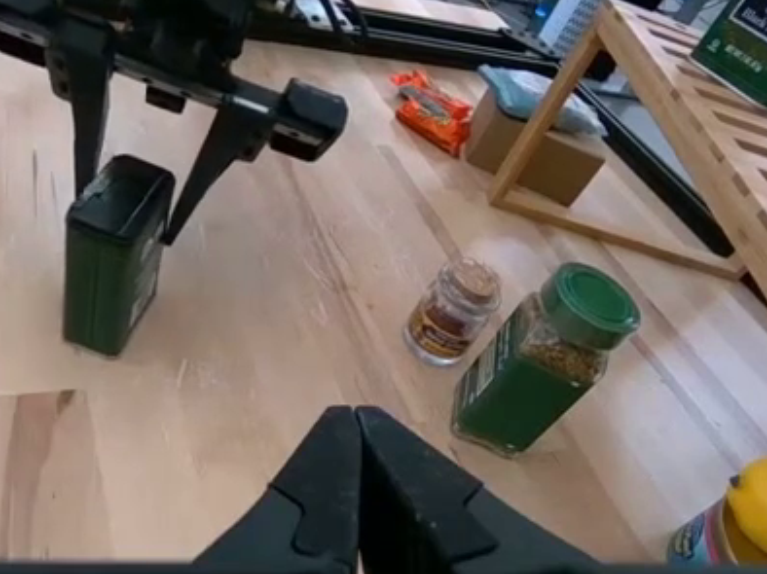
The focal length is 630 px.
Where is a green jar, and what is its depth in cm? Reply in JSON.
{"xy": [542, 364], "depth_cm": 30.0}
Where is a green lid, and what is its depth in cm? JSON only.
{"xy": [588, 304], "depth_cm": 28.6}
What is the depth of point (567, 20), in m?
2.151
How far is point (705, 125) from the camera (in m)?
0.304
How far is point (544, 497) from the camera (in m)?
0.344
